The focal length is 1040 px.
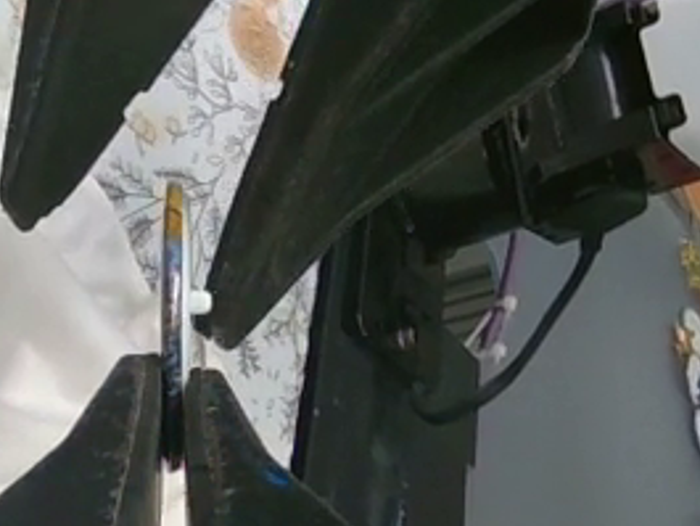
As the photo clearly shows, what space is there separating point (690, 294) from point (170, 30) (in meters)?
0.846

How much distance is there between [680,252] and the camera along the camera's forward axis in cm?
96.3

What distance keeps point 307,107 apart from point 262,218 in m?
0.017

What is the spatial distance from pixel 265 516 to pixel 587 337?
0.657 metres

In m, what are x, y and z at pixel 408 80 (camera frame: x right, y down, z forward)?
(0.008, -0.026, 0.148)

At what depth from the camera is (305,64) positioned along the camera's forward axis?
13.7cm

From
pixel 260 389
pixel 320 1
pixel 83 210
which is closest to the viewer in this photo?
pixel 320 1

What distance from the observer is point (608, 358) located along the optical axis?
74.6cm

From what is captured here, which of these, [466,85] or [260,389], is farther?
[260,389]

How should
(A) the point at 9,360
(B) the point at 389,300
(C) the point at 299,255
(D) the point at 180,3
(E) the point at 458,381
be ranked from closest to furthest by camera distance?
(C) the point at 299,255, (D) the point at 180,3, (A) the point at 9,360, (B) the point at 389,300, (E) the point at 458,381

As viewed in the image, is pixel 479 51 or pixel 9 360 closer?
pixel 479 51

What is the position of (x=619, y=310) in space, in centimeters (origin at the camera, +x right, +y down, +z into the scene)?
(19.3, 3.5, 79.7)

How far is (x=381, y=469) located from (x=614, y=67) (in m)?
0.200

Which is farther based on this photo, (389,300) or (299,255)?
(389,300)

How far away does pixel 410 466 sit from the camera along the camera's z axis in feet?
1.602

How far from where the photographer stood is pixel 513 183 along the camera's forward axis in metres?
0.499

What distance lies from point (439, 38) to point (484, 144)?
1.190 feet

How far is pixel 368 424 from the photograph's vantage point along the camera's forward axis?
1.543ft

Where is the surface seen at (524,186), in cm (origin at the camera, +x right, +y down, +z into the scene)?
(7.8, -3.5, 49.1)

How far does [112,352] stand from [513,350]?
37.4cm

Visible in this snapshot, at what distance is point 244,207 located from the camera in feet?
0.476

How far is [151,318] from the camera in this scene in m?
0.365

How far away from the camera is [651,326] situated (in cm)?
84.2
